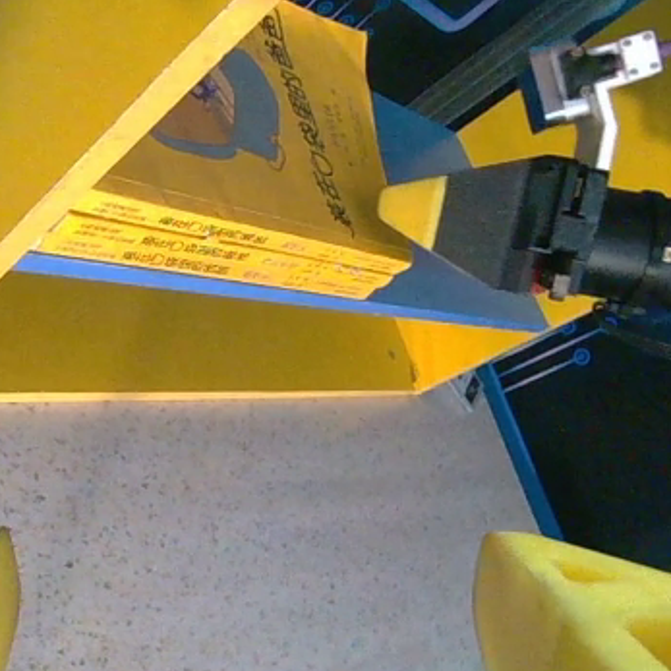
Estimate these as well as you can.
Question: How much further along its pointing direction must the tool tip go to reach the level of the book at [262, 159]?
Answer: 259 millimeters

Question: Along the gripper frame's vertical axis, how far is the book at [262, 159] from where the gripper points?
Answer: Down by 27 millimeters

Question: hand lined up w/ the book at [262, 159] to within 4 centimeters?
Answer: Yes

